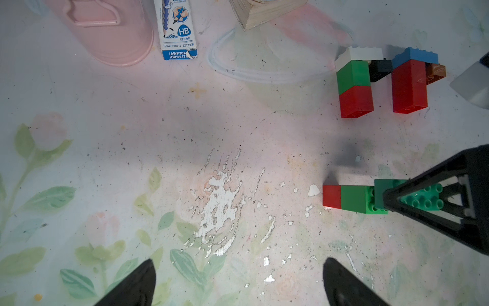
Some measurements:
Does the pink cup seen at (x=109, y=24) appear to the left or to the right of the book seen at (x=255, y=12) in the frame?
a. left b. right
a.
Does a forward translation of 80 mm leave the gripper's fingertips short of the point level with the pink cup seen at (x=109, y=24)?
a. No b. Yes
b.
